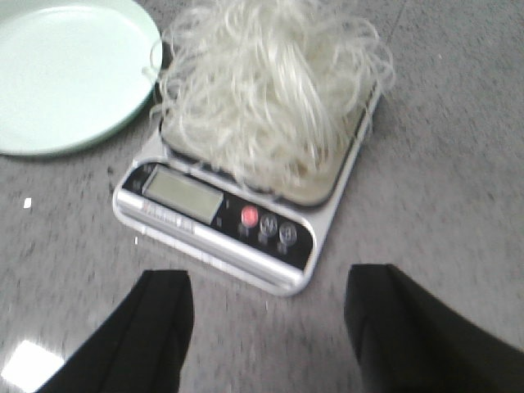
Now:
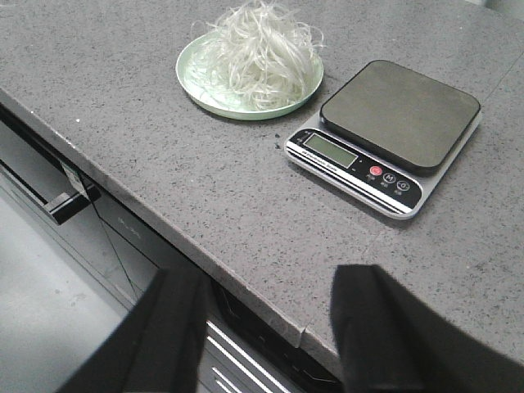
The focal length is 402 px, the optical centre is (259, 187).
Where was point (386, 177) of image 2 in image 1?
[263, 224]
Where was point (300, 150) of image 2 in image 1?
[137, 203]
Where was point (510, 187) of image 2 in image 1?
[425, 187]
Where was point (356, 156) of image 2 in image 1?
[220, 197]
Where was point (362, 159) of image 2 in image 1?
[229, 200]
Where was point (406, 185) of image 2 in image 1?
[292, 232]
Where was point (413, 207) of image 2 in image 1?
[303, 267]
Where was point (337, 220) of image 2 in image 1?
[208, 301]
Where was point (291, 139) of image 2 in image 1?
[123, 185]
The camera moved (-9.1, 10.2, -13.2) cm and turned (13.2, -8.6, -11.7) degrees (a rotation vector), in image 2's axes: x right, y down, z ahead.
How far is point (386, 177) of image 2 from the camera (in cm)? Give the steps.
Same point in image 1: (263, 224)
Lens distortion: small
With the camera's turn undone = (263, 224) rotated by (-13.2, 8.6, 11.7) degrees = (307, 328)
Disparity in y = 328 - 177 = 151 px
Pixels from centre = 328 - 187 = 141 px
Depth = (focal length * move down - pixels from centre * move ahead) / disparity = (402 * 10.2 - 141 * (-13.2)) / 151 = (4100.4 - (-1861.2)) / 151 = 5961.6 / 151 = 39.5 cm
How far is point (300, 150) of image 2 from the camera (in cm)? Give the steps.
Same point in image 1: (137, 203)
Lens distortion: small
With the camera's turn undone = (137, 203) rotated by (-13.2, 8.6, 11.7) degrees = (188, 276)
Disparity in y = 276 - 150 = 126 px
Pixels from centre = 276 - 187 = 89 px
Depth = (focal length * move down - pixels from centre * move ahead) / disparity = (402 * 10.2 - 89 * (-13.2)) / 126 = (4100.4 - (-1174.8)) / 126 = 5275.2 / 126 = 41.9 cm
